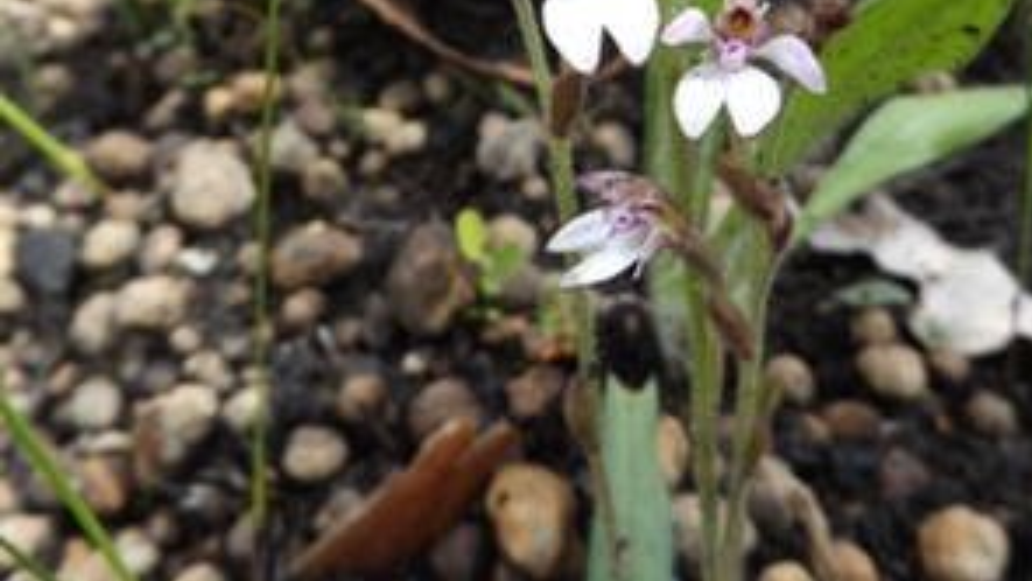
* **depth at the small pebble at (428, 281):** 30 centimeters
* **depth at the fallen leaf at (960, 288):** 30 centimeters
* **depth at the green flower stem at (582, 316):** 23 centimeters
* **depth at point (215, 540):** 28 centimeters
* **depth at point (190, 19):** 36 centimeters
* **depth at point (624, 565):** 26 centimeters
